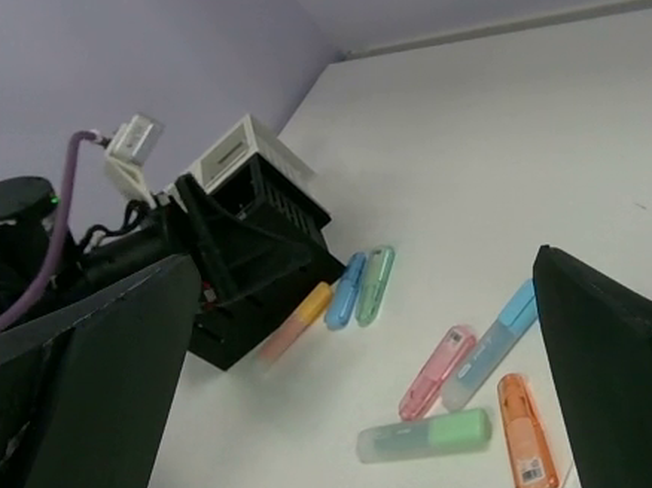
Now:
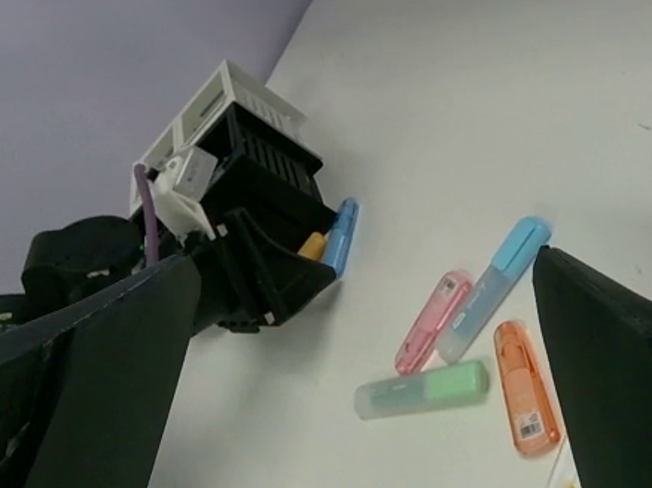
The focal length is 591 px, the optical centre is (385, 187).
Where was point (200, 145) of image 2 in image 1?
[221, 188]
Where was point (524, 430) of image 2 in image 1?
[526, 475]
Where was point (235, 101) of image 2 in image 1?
[258, 153]
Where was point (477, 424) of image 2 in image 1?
[478, 470]
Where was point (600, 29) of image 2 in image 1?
[602, 117]
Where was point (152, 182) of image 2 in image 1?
moved
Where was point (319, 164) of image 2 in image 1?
[327, 219]
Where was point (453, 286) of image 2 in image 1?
[459, 339]
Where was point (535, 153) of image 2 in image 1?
[540, 223]
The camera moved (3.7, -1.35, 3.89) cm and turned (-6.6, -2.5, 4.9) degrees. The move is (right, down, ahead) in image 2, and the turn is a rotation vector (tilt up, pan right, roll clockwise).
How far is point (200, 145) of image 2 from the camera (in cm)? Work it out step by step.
Same point in image 1: (221, 188)
Lens distortion: small
Corrected for the turn = (221, 188) rotated by (6.6, 2.5, -4.9) degrees = (245, 133)
Parallax in x = 245 - 200 = 45 px
Pixels from centre = 245 - 385 = -140 px
Depth = (focal length * move right - pixels from centre * move ahead) / parallax = (591 * 3.7 - (-140) * 3.89) / 45 = (2186.7 - (-544.6)) / 45 = 2731.3 / 45 = 60.7 cm
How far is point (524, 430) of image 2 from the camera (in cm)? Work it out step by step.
Same point in image 1: (526, 475)
Lens distortion: small
Corrected for the turn = (526, 475) rotated by (6.6, 2.5, -4.9) degrees = (567, 384)
Parallax in y = 384 - 430 = -46 px
Pixels from centre = 384 - 187 = 197 px
Depth = (focal length * move down - pixels from centre * move ahead) / parallax = (591 * (-1.35) - 197 * 3.89) / (-46) = (-797.85 - 766.33) / (-46) = -1564.18 / (-46) = 34.0 cm
